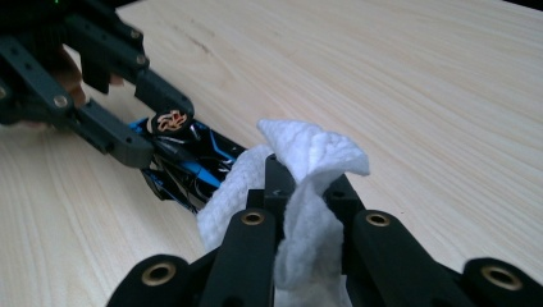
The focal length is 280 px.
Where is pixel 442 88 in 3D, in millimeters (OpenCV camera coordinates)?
(156, -59, 252)

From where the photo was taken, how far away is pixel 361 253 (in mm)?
61

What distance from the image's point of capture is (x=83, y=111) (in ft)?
0.443

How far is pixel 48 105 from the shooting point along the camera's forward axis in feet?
0.425

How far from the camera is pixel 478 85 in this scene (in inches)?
9.92

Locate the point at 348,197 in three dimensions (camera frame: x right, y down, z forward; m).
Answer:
(0.021, 0.012, 0.075)

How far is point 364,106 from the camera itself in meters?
0.244

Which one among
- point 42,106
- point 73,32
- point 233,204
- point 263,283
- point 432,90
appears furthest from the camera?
point 432,90

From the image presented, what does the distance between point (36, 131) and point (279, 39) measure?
0.263 m

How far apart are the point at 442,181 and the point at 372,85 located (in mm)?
112

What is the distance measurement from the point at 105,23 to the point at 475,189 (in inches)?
10.38

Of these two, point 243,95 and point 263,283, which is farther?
point 243,95

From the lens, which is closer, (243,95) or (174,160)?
(174,160)

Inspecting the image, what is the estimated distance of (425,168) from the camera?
20.0 centimetres

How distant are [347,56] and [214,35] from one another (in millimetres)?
164

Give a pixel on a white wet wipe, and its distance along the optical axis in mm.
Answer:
[307,168], 82 mm

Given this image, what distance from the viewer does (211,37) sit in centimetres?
34.0

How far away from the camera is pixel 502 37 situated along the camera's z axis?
298mm
